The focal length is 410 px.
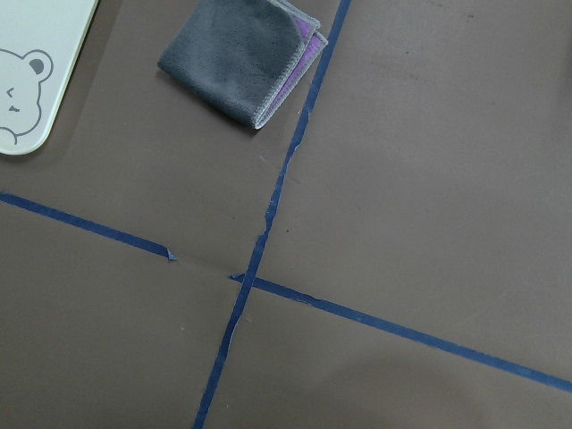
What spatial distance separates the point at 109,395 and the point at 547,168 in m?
0.486

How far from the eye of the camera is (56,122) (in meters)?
0.416

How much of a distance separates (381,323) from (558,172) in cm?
23.3

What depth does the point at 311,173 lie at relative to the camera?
0.413 meters

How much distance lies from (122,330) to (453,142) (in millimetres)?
376

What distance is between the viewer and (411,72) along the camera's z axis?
1.374 ft

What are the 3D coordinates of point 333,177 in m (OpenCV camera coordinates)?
(0.047, -0.036, 0.412)

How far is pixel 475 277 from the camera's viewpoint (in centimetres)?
40.6

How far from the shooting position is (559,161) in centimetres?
41.2

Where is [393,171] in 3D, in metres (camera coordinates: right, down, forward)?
(0.106, -0.042, 0.412)

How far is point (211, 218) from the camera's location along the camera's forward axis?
0.410 metres

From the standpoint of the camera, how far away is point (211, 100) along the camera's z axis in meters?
0.407

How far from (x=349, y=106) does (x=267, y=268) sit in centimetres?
18.2

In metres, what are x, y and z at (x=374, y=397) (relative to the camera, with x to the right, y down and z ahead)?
(0.084, 0.177, 0.398)

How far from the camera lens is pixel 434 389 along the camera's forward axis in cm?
39.9

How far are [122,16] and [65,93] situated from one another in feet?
0.322

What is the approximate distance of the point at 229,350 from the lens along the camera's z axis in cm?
40.2

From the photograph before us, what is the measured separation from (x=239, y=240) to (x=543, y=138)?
0.322m
